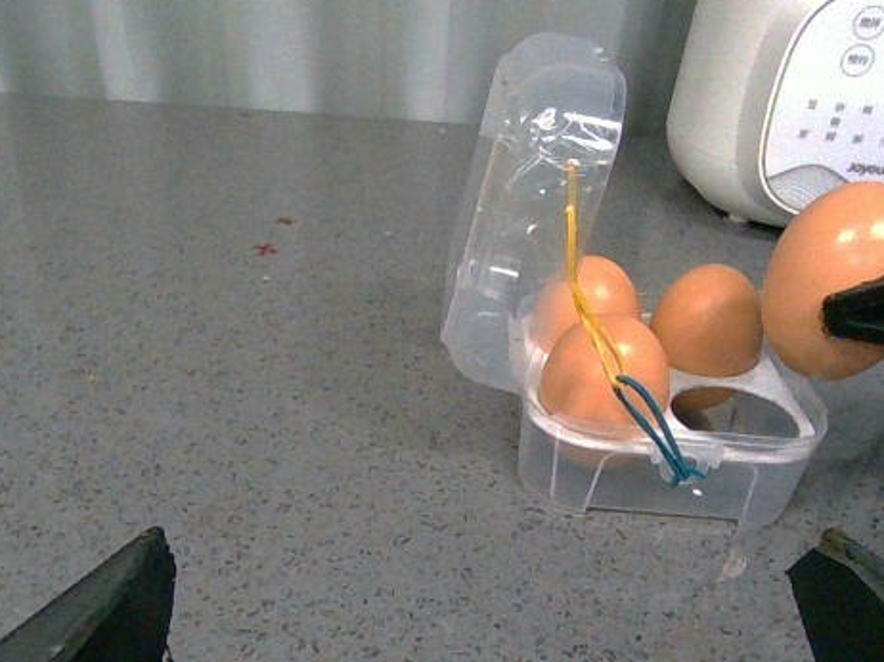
Query: Swinging the camera left or right would put the box at (663, 471) closer to the centre of view. Which is it?
Result: right
Query: Compared with the spot now at the image centre, does the box at (663, 471) slip out of the picture later or earlier when the camera turns right?
Result: later
